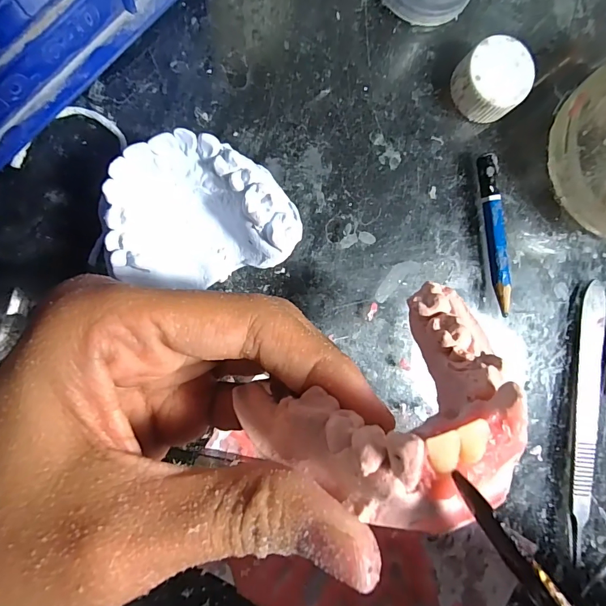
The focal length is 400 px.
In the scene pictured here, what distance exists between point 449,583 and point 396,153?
0.18 metres

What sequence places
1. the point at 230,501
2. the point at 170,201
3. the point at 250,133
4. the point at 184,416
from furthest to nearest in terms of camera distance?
the point at 250,133, the point at 170,201, the point at 184,416, the point at 230,501

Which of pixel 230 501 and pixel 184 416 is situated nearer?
pixel 230 501

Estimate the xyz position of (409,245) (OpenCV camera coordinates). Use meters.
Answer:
(0.045, -0.024, 0.167)

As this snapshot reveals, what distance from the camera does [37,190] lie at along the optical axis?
14.7 cm

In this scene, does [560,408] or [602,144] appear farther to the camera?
[560,408]

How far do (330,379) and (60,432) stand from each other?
0.06 meters

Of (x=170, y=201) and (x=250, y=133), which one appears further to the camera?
(x=250, y=133)

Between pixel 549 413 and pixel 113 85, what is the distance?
0.22m

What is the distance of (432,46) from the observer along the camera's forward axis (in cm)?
17.0

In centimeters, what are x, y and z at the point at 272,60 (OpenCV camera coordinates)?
(-1.2, -9.8, 16.0)

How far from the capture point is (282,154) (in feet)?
0.52

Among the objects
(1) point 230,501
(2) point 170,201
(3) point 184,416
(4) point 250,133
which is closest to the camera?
(1) point 230,501

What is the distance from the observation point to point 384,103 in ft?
0.55

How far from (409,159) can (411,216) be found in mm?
24

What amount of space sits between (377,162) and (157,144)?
0.09 metres

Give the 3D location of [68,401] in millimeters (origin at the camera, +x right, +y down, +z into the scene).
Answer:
(-50, 21, 85)

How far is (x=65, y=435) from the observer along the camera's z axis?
86 millimetres

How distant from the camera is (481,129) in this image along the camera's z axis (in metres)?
0.17

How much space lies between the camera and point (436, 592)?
16.6 cm

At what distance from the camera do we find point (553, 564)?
0.581 feet

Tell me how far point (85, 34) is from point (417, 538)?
229mm

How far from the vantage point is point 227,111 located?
0.16 meters
